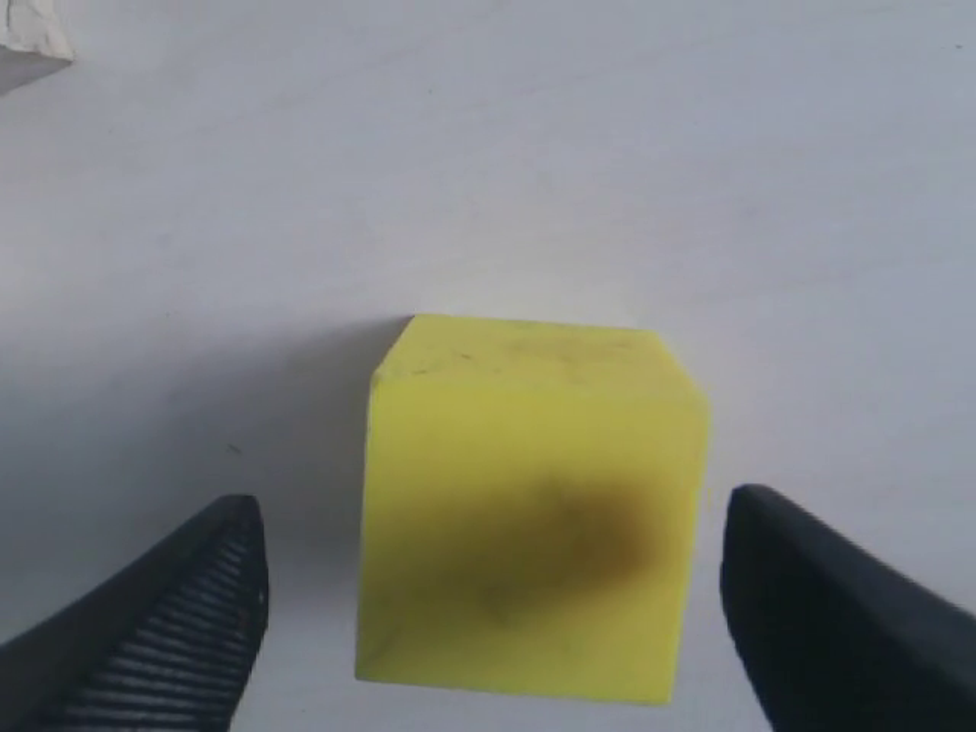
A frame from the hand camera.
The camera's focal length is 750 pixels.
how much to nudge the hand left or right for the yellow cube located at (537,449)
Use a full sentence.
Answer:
Seen from the wrist camera, the yellow cube located at (537,449) is offset from the fingertips by 0.8 centimeters to the right.
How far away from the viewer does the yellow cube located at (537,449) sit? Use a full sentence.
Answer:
The depth at the yellow cube located at (537,449) is 13.2 centimeters.
